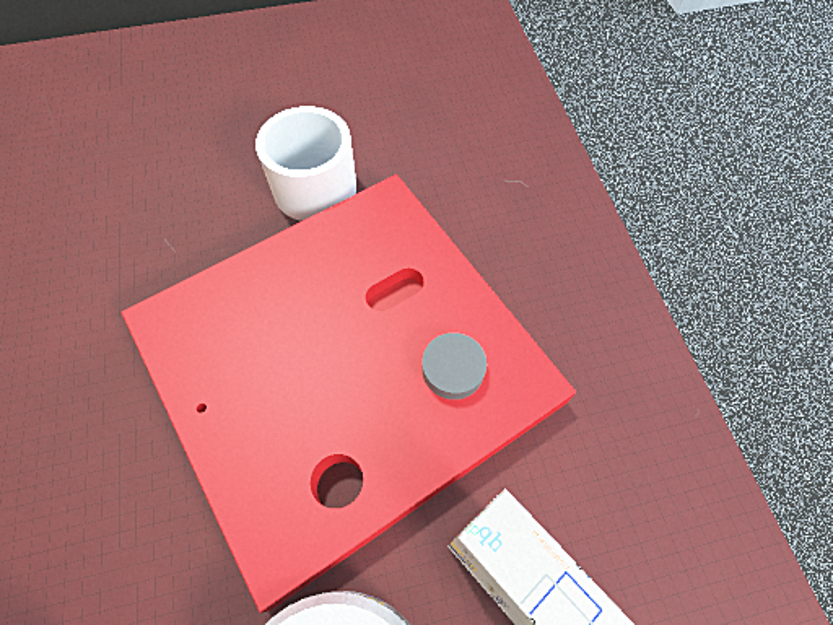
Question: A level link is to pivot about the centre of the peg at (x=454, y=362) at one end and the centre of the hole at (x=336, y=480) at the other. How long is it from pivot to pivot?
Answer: 3 inches

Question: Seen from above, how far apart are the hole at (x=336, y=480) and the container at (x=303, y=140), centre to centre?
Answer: 8 inches

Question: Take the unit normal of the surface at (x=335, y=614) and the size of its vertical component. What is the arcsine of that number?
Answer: 90°

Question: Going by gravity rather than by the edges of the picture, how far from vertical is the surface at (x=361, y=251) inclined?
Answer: 90°

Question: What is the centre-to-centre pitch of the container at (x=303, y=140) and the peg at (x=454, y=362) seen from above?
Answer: 6 inches

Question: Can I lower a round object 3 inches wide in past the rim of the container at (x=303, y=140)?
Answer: no

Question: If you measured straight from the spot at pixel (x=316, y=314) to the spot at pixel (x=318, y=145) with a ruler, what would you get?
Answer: 5 inches

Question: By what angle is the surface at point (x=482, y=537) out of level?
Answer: 0°

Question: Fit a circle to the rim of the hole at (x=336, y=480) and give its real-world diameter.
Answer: 1 inch

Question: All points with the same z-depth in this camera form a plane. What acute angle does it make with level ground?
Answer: 27°

